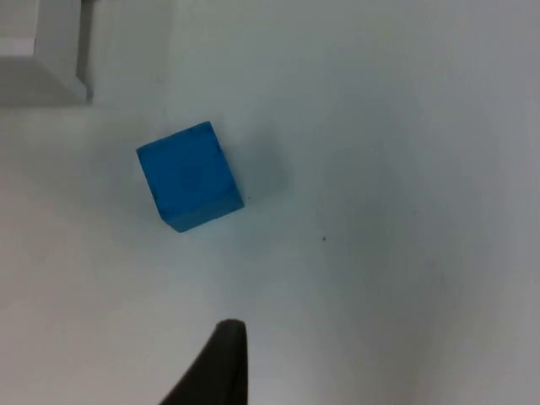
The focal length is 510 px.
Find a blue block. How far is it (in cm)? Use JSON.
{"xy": [190, 175], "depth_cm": 31.2}
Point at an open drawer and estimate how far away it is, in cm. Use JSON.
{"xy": [60, 42], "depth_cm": 34.9}
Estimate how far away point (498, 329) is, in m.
0.334
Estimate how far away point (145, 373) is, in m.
0.338
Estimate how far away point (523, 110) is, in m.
0.366
